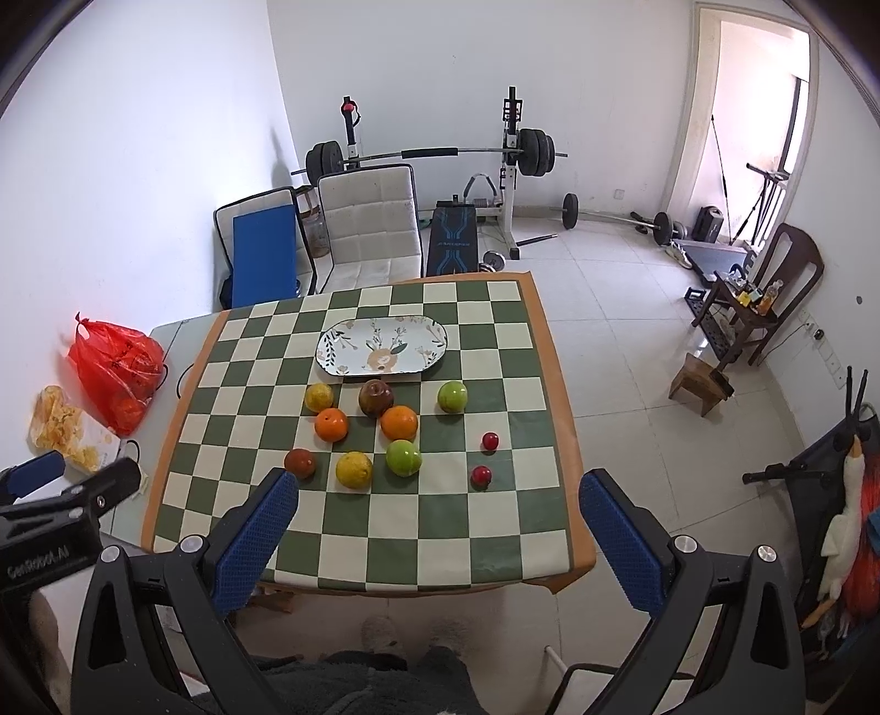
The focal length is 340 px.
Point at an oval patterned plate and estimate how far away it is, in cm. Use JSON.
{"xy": [381, 347], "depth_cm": 71.8}
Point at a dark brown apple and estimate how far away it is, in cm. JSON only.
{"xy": [377, 397], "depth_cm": 59.1}
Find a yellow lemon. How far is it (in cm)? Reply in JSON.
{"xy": [354, 469], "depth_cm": 51.2}
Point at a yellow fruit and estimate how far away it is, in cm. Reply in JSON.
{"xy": [320, 397], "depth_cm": 60.4}
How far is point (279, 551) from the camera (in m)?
0.474
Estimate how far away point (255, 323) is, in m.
0.808
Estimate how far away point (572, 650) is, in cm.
81.8
